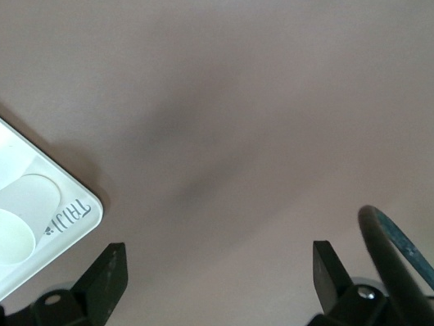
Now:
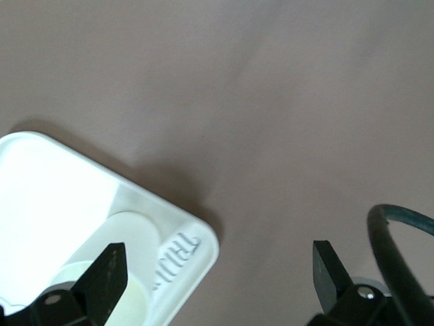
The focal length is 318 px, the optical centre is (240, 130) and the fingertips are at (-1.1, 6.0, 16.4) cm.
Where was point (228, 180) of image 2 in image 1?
[121, 172]
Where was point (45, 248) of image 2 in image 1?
out of view
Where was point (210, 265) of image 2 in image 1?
[94, 227]
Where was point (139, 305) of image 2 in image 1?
[27, 243]
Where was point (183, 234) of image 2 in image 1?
[79, 201]
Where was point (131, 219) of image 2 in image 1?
[42, 182]
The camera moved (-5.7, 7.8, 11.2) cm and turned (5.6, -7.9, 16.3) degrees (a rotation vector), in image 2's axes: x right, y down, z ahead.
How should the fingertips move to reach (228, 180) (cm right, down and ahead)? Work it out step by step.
Match in image 1: (121, 172)
Lens distortion: small
Without the rotation = (121, 172) rotated by (-5.6, 7.9, -16.3) degrees = (187, 227)
Shift in y = 227 - 180 = 47 px
Pixels from centre = 227 - 130 = 97 px
Depth = (focal length · move down - pixels from centre · move ahead) / shift = (318 · 7.8 - 97 · 11.2) / 47 = (2480.4 - 1086.4) / 47 = 1394 / 47 = 29.7 cm
Right of the camera = (x - centre x) · depth / focal length = (228 - 240) · 29.7 / 318 = -1.1 cm
Down from the camera = (y - centre y) · depth / focal length = (180 - 130) · 29.7 / 318 = 4.7 cm
Offset = (right, down, depth) - fingertips = (-1.1, 4.7, 29.7) - (-1.1, 6.0, 16.4) = (0.0, -1.3, 13.3) cm
Is that point where the fingertips would close? no
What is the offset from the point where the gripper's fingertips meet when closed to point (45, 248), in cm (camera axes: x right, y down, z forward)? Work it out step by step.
Match in image 1: out of view, so can't triangulate
Depth ≈ 30.9 cm
Right of the camera ≈ -19.2 cm
Down from the camera ≈ 11.6 cm
Offset = (right, down, depth) - fingertips = (-19.2, 11.6, 30.9) - (-1.1, 6.0, 16.4) = (-18.1, 5.6, 14.5) cm
Is that point where the fingertips would close? no
